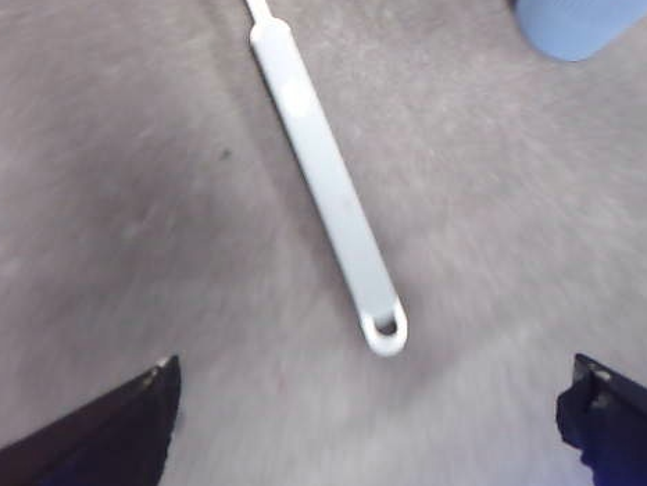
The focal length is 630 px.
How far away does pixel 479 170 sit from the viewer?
32.2 centimetres

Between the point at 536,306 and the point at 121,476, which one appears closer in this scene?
the point at 121,476

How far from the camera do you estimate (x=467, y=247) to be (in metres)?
0.31

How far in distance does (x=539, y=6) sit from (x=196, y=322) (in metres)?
0.24

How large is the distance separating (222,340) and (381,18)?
194 mm

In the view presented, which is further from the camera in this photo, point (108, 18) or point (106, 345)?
point (108, 18)

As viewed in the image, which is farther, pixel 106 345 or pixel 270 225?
pixel 270 225

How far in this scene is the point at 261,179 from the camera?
0.30m

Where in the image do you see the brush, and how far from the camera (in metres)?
(317, 167), 0.296 metres

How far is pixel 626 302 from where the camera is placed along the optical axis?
0.31 metres

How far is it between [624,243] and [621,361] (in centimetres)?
6.3

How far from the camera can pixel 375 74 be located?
33.3 centimetres

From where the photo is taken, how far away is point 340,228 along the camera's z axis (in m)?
0.29

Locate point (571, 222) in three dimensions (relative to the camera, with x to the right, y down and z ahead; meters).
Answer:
(0.128, -0.011, 0.318)

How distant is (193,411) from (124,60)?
0.17m

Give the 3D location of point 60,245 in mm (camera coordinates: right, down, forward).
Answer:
(-113, 1, 283)

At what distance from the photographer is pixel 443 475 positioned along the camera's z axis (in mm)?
270

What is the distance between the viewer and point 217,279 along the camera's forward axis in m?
0.29
